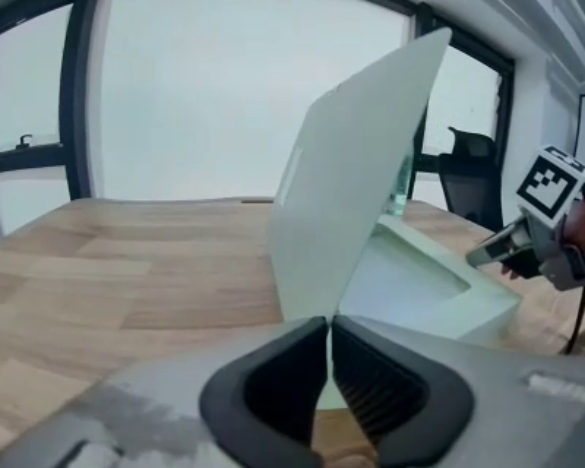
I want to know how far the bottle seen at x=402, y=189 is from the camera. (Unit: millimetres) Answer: Roughly 617 millimetres.
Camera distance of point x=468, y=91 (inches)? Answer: Around 36.2 inches.
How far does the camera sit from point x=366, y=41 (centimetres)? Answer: 78.7 centimetres from the camera.
